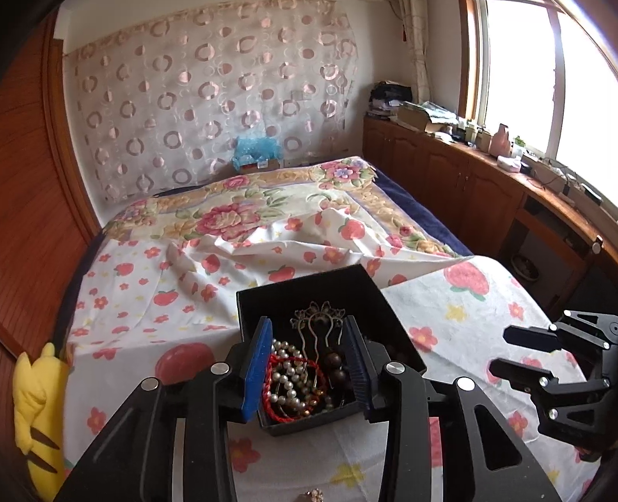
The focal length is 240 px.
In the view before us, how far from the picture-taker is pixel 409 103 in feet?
4.419

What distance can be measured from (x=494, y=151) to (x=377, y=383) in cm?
165.5

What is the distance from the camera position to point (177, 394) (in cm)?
6.0

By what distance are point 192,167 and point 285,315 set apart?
72.07 inches

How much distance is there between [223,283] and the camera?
0.655m

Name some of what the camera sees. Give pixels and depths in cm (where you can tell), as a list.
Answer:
- bed [238, 216]: 95.4 cm
- strawberry-print sheet [457, 310]: 25.3 cm
- white pearl strand [283, 382]
- bronze hair comb [318, 310]: 24.5 cm
- yellow plush toy [35, 403]
- black box [308, 286]: 23.2 cm

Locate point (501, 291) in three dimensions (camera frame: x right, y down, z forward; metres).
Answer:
(0.288, 0.057, 0.269)

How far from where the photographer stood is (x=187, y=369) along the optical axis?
0.202 m

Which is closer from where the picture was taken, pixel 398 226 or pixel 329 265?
pixel 329 265

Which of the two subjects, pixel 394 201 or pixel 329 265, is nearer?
pixel 329 265

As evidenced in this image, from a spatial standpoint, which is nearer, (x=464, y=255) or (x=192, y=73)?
(x=464, y=255)

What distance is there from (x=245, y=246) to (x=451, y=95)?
1.879 metres

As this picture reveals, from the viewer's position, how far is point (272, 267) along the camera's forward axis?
0.701 m

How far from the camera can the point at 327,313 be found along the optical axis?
24.5 centimetres

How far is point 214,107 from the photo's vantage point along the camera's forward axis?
1454 millimetres

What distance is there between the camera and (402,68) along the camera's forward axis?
1.566 m

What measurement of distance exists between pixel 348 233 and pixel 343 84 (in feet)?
5.336

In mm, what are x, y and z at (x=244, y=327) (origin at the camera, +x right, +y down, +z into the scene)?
(-54, 63, 189)
